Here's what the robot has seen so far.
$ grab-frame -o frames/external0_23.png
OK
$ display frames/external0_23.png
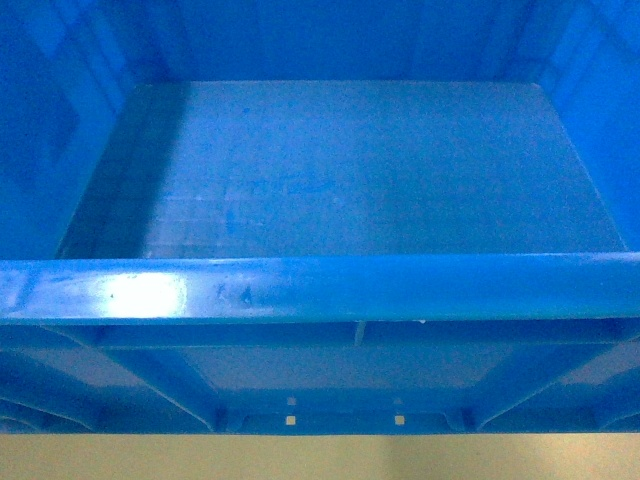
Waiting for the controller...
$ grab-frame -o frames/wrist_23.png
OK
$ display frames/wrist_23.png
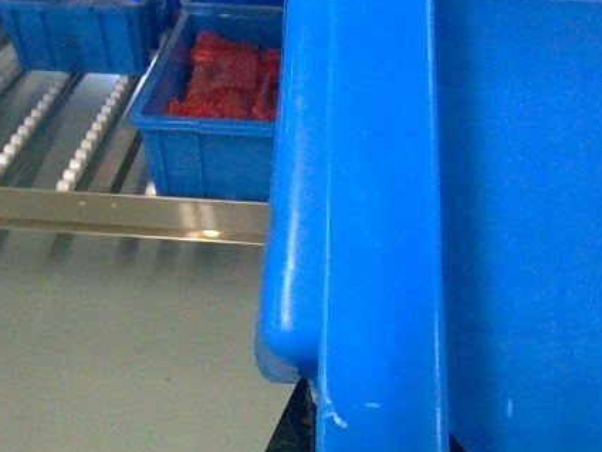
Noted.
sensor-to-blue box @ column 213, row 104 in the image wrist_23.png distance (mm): 1163
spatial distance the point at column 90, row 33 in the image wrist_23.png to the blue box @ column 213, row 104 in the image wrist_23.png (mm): 461
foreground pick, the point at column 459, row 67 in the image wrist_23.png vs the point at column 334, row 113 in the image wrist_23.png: point at column 334, row 113 in the image wrist_23.png
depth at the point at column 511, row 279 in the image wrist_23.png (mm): 234
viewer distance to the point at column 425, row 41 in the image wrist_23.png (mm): 80
